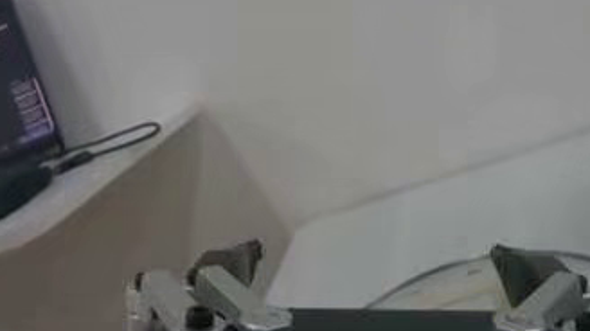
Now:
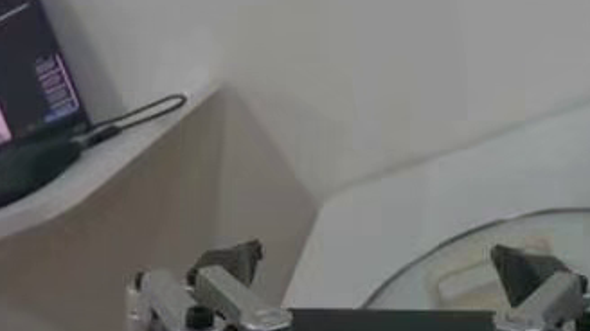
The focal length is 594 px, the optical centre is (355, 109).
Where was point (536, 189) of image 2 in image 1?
[503, 228]
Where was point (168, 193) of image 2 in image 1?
[141, 217]
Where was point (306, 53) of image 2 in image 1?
[283, 83]
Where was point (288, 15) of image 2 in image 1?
[267, 45]
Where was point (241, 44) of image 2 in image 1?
[220, 71]
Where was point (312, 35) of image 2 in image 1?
[289, 65]
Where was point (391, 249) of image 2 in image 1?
[358, 283]
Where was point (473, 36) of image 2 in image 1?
[448, 73]
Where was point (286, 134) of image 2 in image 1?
[261, 162]
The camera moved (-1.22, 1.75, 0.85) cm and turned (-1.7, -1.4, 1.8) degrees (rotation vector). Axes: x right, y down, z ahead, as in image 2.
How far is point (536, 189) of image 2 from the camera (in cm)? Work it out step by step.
Same point in image 1: (503, 228)
Lens distortion: small
Corrected for the turn = (503, 228) rotated by (1.7, 1.4, -1.8) degrees = (521, 206)
Disparity in y = 206 − 189 = 17 px
Pixels from centre = 206 − 109 = 97 px
Depth = (focal length × move down − pixels from centre × move ahead) ÷ disparity = (594 × 1.75 − 97 × 0.85) ÷ 17 = (1039.5 − 82.45) ÷ 17 = 957.05 ÷ 17 = 56.3 cm
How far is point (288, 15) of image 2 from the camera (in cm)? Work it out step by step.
Same point in image 1: (267, 45)
Lens distortion: small
Corrected for the turn = (267, 45) rotated by (1.7, 1.4, -1.8) degrees = (279, 30)
Disparity in y = 30 − 15 = 15 px
Pixels from centre = 30 − 109 = -79 px
Depth = (focal length × move down − pixels from centre × move ahead) ÷ disparity = (594 × 1.75 − (-79) × 0.85) ÷ 15 = (1039.5 − (-67.15)) ÷ 15 = 1106.65 ÷ 15 = 73.8 cm
